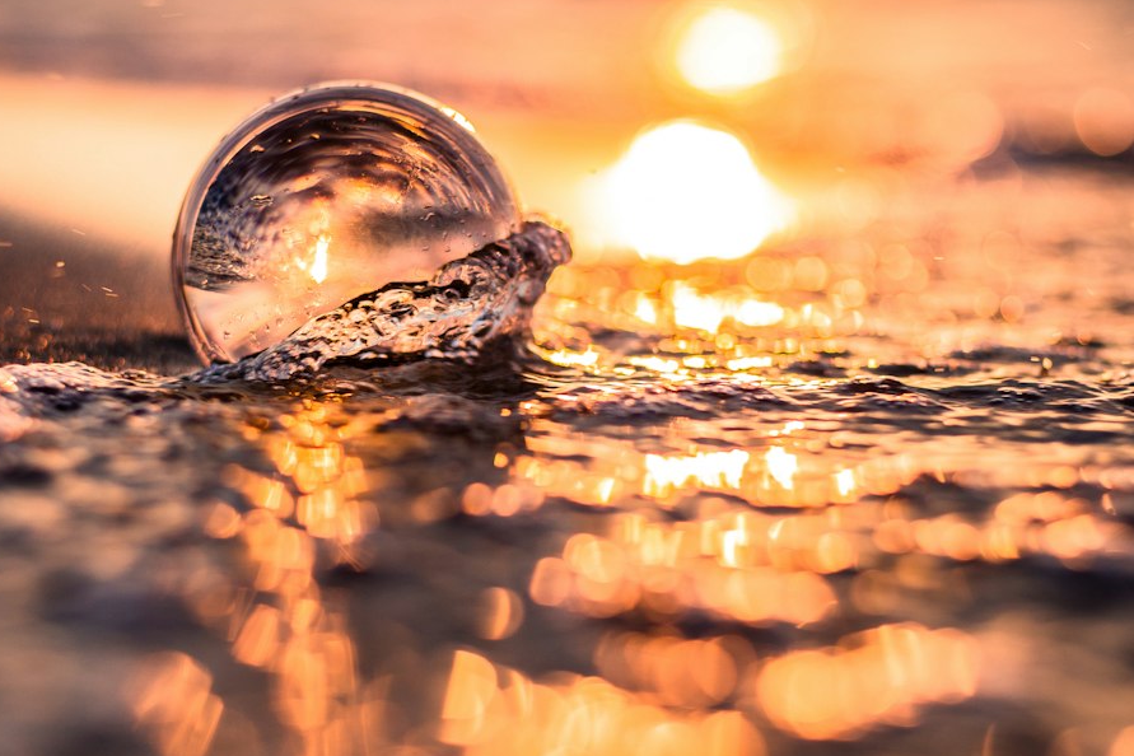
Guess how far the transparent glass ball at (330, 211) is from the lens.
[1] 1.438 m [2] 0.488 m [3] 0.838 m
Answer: [2]
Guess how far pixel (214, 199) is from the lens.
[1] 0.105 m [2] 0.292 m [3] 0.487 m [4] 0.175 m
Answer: [3]
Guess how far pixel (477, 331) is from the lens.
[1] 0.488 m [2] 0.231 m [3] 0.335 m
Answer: [1]
